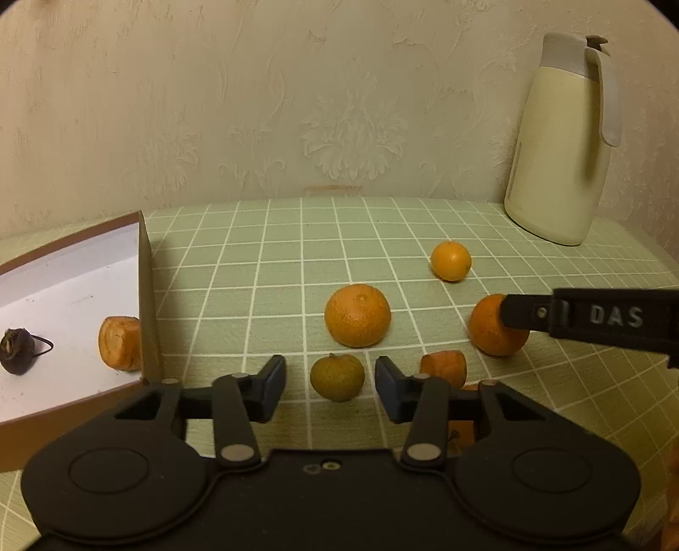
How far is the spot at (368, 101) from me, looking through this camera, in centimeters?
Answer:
33.6 centimeters
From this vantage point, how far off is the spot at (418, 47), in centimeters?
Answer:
29.3 centimeters
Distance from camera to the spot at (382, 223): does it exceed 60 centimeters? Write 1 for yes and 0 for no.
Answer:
0
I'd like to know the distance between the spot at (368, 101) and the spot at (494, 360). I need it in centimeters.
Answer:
32.0 centimeters
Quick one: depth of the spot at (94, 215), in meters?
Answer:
0.367 meters
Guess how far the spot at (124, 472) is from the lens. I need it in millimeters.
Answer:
45 millimeters
